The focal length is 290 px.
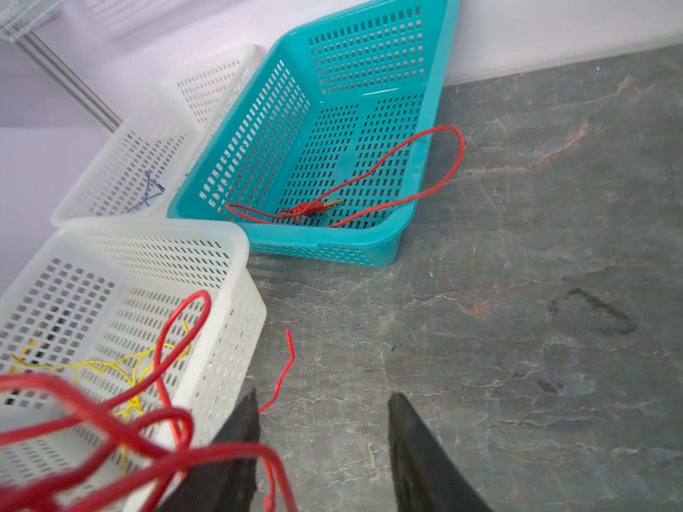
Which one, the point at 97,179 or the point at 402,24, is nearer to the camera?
the point at 402,24

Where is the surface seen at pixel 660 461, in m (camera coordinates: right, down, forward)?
(0.184, 0.111, 0.183)

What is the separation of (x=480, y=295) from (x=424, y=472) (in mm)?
221

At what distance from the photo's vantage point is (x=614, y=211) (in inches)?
10.12

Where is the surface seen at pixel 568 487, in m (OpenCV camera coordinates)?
(0.137, 0.132, 0.189)

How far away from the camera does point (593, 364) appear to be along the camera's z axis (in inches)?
8.41

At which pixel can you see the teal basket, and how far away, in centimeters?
(255, 132), 38.5 centimeters

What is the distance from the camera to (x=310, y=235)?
0.698 feet

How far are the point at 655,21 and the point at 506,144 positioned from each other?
21.9 centimetres

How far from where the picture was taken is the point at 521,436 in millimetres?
207

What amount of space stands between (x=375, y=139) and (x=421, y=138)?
188 mm

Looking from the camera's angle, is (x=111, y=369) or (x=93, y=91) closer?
(x=111, y=369)

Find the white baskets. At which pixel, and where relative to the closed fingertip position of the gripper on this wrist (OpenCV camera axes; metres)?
(156, 233), offset (-0.186, -0.070, 0.191)

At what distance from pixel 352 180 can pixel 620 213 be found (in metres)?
0.252

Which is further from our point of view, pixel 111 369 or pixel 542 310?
pixel 111 369

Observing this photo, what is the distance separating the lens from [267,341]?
0.303 meters

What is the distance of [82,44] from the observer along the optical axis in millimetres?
540

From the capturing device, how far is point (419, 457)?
67 mm

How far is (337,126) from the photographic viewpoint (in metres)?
0.442
